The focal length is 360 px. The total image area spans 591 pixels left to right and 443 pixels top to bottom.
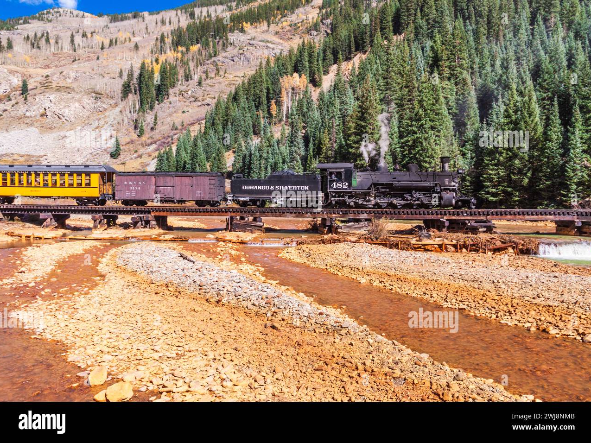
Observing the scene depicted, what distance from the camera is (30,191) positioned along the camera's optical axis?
36303 millimetres

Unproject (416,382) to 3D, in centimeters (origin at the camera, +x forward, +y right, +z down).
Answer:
(751, 252, 335)

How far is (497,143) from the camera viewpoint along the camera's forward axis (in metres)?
44.2

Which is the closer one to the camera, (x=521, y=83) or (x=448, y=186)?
(x=448, y=186)

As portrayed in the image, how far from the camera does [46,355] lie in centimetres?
878

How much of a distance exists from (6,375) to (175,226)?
3074 centimetres

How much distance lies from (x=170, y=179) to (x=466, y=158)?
144 ft

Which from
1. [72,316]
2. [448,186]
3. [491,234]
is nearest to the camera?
[72,316]

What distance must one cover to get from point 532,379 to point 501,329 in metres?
3.14

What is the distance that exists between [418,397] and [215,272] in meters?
11.0

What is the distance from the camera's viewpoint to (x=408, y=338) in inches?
410

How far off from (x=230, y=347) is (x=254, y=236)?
21.0 metres

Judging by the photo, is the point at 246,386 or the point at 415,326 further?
the point at 415,326

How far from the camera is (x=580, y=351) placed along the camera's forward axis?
31.8ft

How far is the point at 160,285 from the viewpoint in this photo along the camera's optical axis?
14932mm

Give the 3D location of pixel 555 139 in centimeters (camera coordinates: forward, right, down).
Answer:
(4315, 3122, -982)

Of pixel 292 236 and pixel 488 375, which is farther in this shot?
pixel 292 236

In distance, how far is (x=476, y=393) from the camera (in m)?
7.21

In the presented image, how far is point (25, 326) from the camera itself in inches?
416

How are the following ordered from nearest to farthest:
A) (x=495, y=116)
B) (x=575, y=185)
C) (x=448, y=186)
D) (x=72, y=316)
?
(x=72, y=316)
(x=448, y=186)
(x=575, y=185)
(x=495, y=116)

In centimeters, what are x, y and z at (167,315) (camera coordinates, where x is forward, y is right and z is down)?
(1119, -399, 293)

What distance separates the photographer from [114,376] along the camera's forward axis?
24.9 ft

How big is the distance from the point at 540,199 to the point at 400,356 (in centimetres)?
4533
